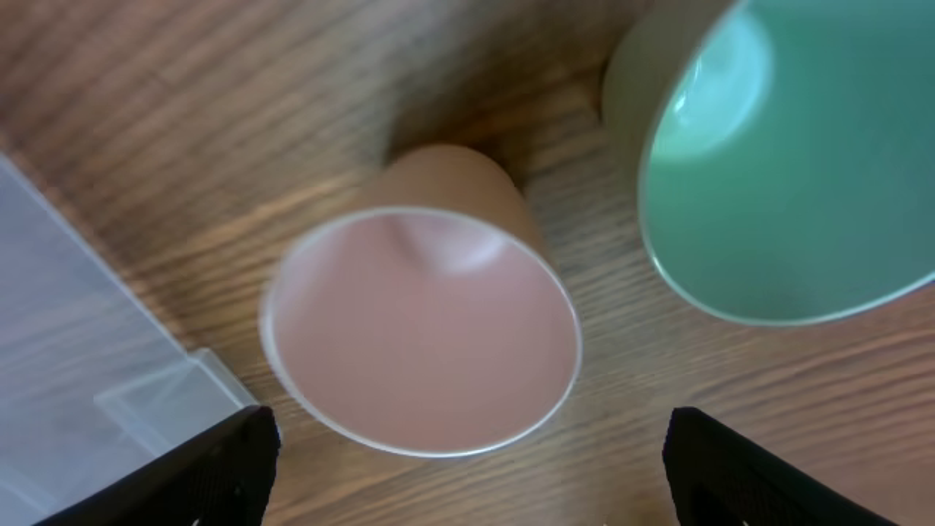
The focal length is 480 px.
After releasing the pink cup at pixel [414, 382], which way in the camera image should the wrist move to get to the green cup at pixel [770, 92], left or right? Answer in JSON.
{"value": "right"}
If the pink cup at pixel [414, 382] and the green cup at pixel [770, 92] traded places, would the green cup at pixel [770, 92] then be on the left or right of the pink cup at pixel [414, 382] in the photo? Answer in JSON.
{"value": "left"}
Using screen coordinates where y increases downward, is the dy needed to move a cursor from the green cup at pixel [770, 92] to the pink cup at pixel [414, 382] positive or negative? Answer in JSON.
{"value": "positive"}
